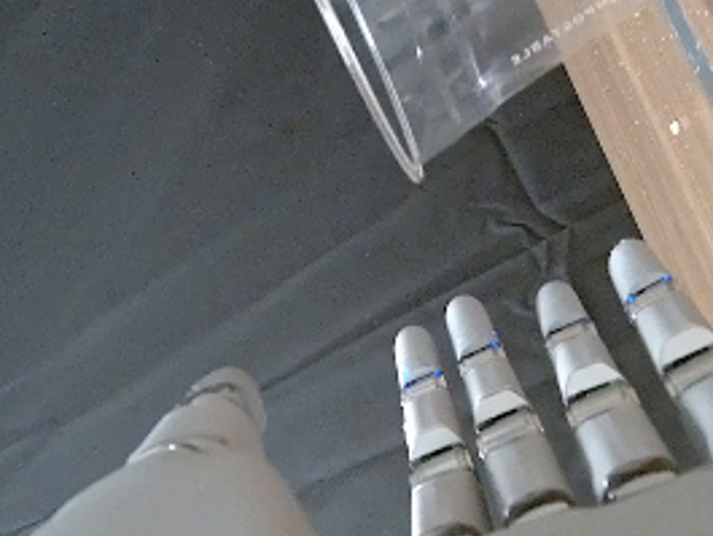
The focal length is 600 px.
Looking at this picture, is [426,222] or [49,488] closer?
[426,222]

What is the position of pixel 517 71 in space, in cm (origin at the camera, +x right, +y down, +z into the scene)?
(4.6, -4.9, 17.1)

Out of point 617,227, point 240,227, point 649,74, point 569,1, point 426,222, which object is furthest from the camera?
point 240,227

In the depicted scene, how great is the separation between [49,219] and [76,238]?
0.053 m

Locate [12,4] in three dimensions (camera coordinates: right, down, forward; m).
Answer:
(-0.457, -0.319, 0.949)

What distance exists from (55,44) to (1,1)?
0.453 feet

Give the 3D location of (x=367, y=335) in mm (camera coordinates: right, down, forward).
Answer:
(14, 63, 588)

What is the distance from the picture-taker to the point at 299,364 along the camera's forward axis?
0.609 m

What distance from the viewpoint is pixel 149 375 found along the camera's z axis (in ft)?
2.239

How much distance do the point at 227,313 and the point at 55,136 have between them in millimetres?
356

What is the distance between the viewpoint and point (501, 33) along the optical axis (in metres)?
0.163

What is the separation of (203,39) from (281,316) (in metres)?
0.337

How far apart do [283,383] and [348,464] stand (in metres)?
0.103

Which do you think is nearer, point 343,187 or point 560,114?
point 560,114

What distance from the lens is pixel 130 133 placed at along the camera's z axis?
0.790 m

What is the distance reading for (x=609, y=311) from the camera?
0.501 meters

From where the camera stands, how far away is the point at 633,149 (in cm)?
42.1

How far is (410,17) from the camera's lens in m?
0.160

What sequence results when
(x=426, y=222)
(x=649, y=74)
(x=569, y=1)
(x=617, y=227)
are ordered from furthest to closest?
(x=426, y=222) > (x=617, y=227) > (x=649, y=74) > (x=569, y=1)

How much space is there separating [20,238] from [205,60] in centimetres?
31.3

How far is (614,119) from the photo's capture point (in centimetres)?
45.1

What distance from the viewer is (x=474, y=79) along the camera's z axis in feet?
0.556
